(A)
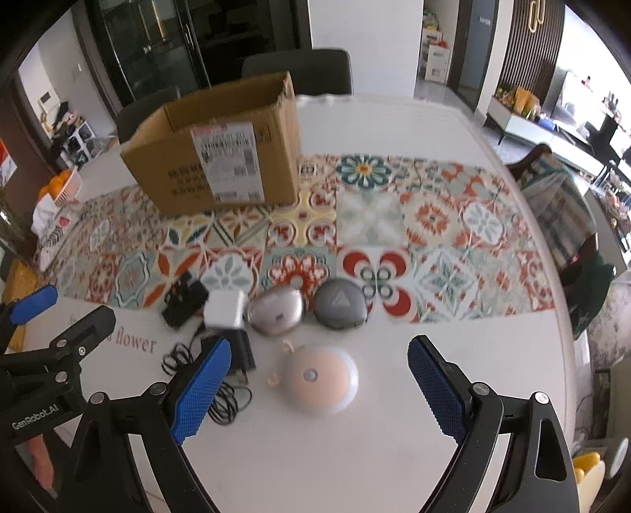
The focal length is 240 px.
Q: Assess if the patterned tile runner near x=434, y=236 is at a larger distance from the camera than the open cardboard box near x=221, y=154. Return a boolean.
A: true
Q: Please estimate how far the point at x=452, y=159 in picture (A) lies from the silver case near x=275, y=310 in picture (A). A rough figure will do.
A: 16 inches
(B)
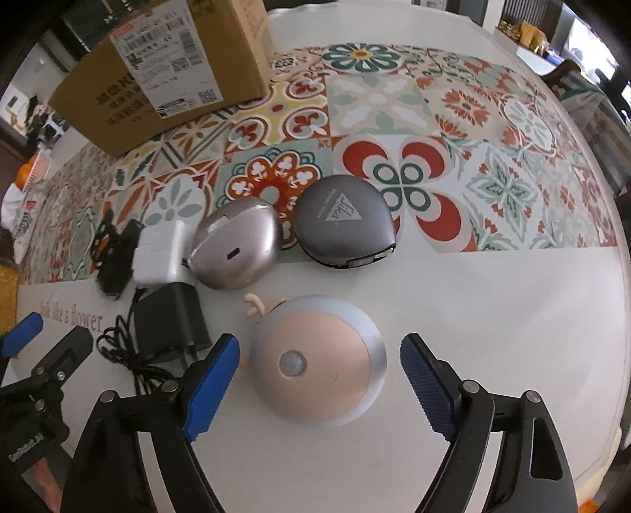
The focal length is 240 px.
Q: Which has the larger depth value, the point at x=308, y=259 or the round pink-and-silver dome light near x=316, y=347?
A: the point at x=308, y=259
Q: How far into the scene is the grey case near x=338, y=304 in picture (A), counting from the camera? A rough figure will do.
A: 9 inches
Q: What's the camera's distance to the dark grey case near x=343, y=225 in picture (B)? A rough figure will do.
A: 5 inches
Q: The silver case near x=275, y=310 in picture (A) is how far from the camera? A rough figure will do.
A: 9 inches
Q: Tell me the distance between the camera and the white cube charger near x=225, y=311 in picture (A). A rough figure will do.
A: 10 inches
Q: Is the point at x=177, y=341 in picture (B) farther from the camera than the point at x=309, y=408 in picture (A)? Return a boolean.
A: false
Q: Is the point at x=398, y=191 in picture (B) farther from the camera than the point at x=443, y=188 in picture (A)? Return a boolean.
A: false
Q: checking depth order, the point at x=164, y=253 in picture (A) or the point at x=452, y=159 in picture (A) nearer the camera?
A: the point at x=164, y=253 in picture (A)
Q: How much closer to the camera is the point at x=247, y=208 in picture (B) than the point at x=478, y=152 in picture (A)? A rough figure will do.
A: 10 inches
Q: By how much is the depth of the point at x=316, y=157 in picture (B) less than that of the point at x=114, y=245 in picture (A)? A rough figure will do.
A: 7 inches
